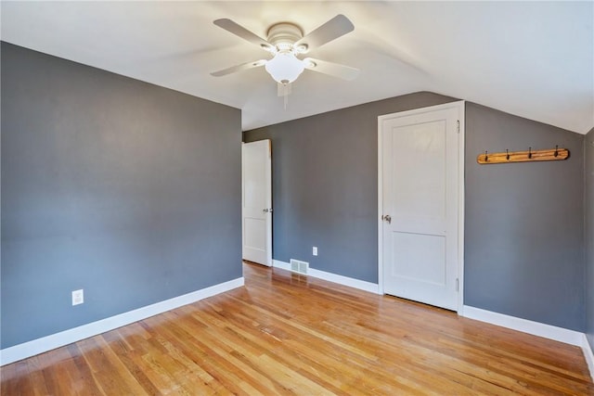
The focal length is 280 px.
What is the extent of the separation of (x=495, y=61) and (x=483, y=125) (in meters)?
1.18

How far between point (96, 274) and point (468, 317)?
345cm

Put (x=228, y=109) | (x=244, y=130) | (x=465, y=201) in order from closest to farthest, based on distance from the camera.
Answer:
(x=465, y=201), (x=228, y=109), (x=244, y=130)

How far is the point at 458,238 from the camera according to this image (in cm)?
277

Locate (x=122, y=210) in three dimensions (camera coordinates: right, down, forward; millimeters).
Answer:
(-1627, 121, 2605)

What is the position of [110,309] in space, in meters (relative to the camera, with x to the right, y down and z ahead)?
(-1.68, 1.01, 2.53)

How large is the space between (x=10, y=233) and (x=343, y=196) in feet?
10.3

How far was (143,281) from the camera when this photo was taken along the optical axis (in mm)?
2750

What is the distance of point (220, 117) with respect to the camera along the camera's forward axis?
3396 mm

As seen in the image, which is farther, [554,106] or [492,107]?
[492,107]

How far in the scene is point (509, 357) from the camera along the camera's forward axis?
208 centimetres

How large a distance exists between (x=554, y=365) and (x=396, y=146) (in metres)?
2.24

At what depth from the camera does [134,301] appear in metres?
2.68

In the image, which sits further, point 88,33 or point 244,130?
point 244,130

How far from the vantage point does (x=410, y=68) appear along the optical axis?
2256 millimetres

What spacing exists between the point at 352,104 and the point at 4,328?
12.3 feet

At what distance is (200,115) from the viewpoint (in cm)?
320

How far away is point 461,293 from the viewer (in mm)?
2758

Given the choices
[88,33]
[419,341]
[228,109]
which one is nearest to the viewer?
[88,33]

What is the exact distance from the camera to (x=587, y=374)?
1.90 m

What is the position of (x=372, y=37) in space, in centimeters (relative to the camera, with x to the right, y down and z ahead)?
(49, -103, 180)

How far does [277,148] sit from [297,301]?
2326mm
